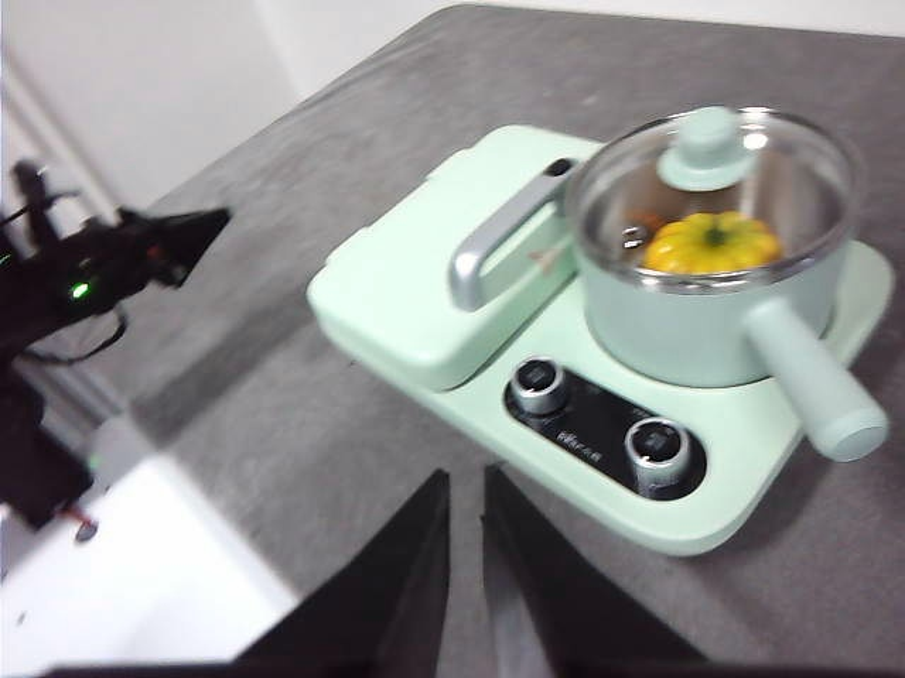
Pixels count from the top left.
If the arm was aimed at the glossy yellow pumpkin but stopped at the chrome handle, on which side of its target did it miss, right or left?
Left
Which would survive longer if the image were gradually cropped from the left: the chrome handle or the glossy yellow pumpkin?
The glossy yellow pumpkin
Hit the lid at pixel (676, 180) from its right side, as seen in the image: would it move toward the picture's middle?
Yes
